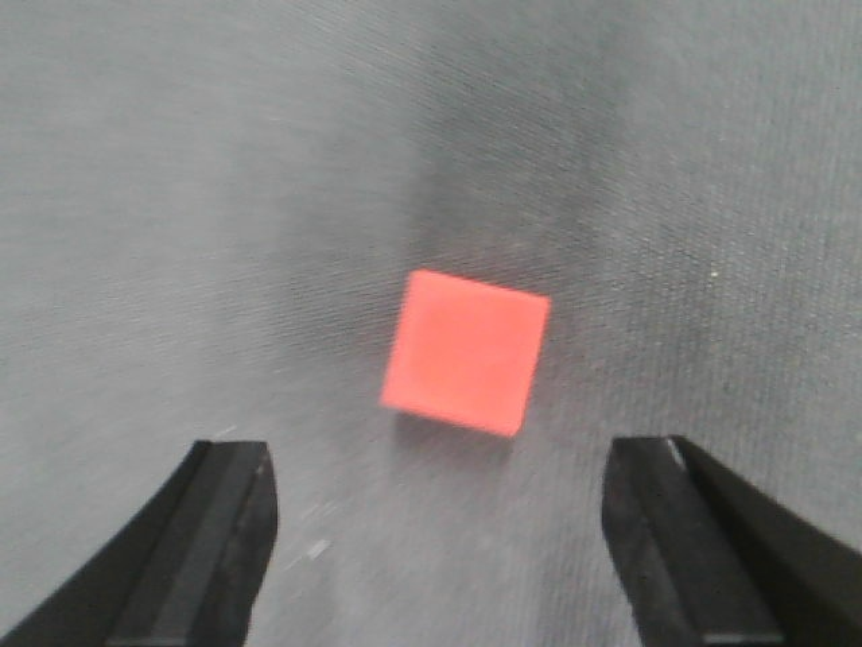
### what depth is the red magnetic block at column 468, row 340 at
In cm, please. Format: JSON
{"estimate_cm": 16.3}

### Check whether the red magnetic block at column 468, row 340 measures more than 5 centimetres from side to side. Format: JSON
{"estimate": false}

